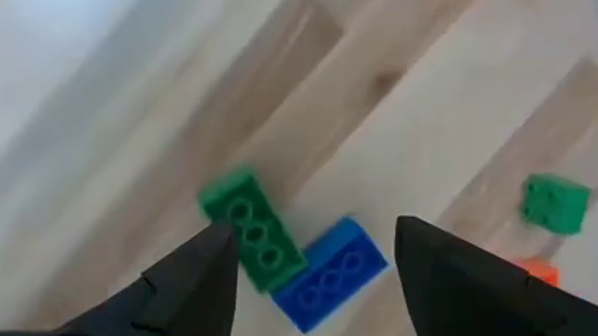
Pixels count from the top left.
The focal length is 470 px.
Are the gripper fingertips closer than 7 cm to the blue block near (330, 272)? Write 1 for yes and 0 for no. 0
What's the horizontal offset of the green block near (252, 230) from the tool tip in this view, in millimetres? About 21 mm to the left, I think.
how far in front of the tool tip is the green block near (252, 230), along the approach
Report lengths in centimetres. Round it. Approximately 12 cm.
